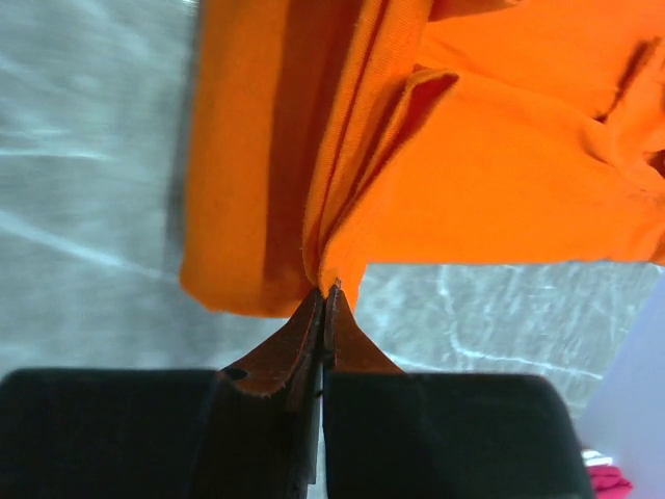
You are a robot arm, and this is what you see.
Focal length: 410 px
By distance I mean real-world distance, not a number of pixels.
distance between point (326, 41) and point (484, 138): 0.124 metres
distance between point (628, 100) and point (495, 320): 0.183 metres
distance between point (249, 436) and point (636, 341): 0.581 metres
far object point (326, 41) vs point (249, 436): Point (326, 41)
